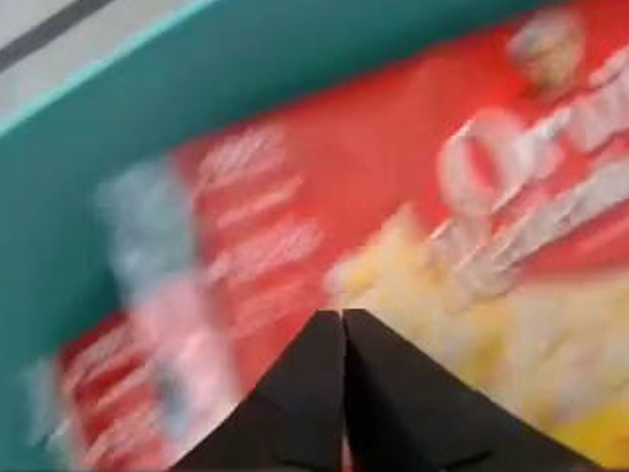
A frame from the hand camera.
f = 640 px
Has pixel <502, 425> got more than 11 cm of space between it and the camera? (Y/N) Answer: N.
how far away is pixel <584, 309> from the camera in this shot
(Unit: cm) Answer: 10.8 cm.
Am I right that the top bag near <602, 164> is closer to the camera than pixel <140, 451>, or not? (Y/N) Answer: Y.
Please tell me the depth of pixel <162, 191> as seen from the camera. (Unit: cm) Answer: 13.7 cm.
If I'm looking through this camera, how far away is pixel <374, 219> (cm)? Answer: 12.2 cm.
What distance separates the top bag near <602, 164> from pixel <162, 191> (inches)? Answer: 3.4 in.
